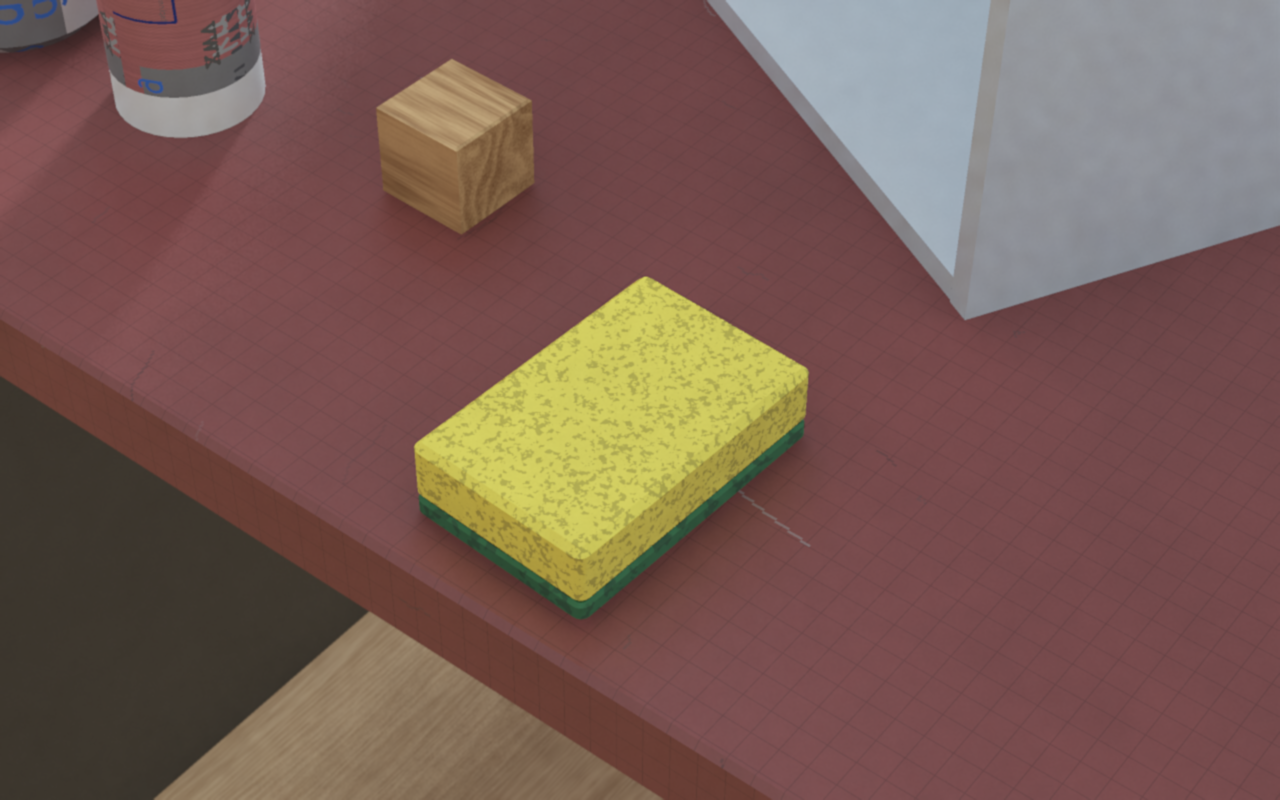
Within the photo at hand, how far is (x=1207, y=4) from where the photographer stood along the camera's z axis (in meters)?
0.60

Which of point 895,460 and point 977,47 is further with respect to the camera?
point 977,47

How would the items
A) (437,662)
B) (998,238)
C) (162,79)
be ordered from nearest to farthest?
(998,238) < (162,79) < (437,662)

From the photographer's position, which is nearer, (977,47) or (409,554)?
(409,554)

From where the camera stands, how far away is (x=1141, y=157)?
0.63m

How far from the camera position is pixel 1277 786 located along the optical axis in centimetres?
52.9

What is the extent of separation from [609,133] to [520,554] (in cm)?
18.7

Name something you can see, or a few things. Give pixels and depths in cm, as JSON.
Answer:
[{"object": "sponge", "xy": [611, 445], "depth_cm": 57.2}]

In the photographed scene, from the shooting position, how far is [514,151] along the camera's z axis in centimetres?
67.1

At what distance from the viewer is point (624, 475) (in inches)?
22.23

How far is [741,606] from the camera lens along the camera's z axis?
1.861 ft

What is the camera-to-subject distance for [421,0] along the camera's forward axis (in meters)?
0.76

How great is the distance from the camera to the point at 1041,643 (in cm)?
55.9

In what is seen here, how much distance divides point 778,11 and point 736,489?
21.0cm

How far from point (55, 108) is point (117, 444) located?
5.13 inches

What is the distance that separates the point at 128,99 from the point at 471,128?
4.64 inches

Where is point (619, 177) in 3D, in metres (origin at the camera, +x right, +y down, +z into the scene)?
(-0.006, -0.067, 0.690)

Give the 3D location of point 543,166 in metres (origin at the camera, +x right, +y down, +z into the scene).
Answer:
(-0.029, -0.071, 0.694)
